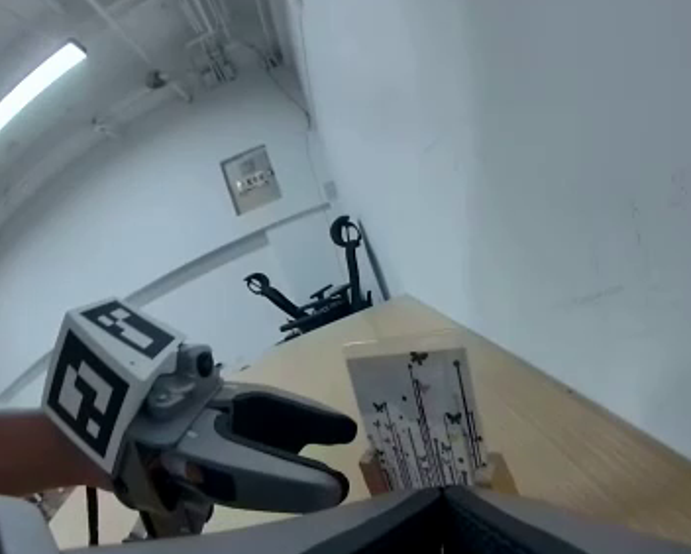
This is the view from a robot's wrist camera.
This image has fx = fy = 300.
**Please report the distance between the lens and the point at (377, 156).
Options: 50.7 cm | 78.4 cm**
78.4 cm

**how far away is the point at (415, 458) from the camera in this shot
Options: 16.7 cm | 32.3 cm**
16.7 cm

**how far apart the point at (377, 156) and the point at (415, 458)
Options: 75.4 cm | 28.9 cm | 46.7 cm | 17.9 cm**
75.4 cm

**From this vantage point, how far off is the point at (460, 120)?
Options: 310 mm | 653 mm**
310 mm

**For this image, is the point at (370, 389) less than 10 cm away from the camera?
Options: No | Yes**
No

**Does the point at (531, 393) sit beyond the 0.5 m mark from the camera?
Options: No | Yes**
No

